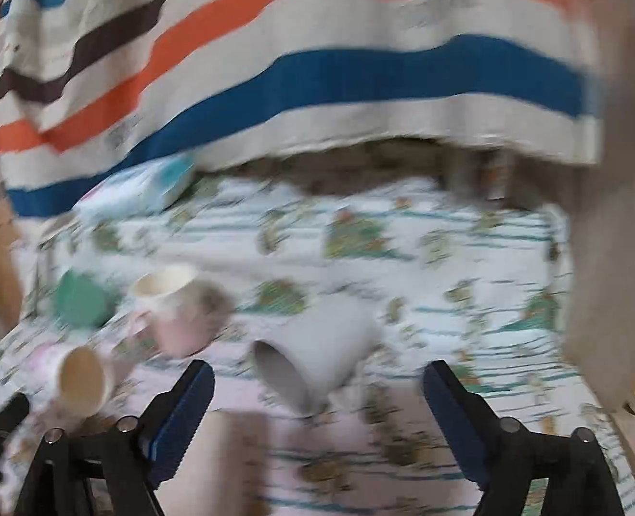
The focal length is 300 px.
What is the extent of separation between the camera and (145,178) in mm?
362

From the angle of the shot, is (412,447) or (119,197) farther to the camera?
(119,197)

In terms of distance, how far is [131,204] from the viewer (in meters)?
0.37

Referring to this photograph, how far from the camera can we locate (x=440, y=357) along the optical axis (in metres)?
0.32

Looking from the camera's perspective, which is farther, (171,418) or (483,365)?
(483,365)

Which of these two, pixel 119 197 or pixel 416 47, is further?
pixel 119 197

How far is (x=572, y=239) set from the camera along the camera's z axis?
0.968ft

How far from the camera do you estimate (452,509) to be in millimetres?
143

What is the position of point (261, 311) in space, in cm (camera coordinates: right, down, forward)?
(-8.0, 7.6, 41.1)

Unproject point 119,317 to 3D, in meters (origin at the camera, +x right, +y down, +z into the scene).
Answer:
(-0.324, 0.091, 0.398)

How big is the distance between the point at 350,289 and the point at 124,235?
1.143 ft

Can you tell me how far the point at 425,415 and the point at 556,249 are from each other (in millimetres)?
288

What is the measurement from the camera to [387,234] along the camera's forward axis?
0.34 meters

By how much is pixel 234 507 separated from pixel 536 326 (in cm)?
45.0

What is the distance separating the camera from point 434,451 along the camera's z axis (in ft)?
0.65

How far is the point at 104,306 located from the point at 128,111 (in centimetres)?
34.5

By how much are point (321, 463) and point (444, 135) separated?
1.148 feet

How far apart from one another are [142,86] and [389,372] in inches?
21.64

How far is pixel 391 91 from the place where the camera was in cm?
29.6

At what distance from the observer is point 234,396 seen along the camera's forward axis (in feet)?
0.88

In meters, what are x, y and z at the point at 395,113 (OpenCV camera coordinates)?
(0.091, -0.172, 0.312)

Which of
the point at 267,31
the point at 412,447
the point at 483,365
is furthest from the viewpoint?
the point at 483,365

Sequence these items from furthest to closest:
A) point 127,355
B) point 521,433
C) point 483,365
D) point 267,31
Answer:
point 127,355, point 483,365, point 267,31, point 521,433
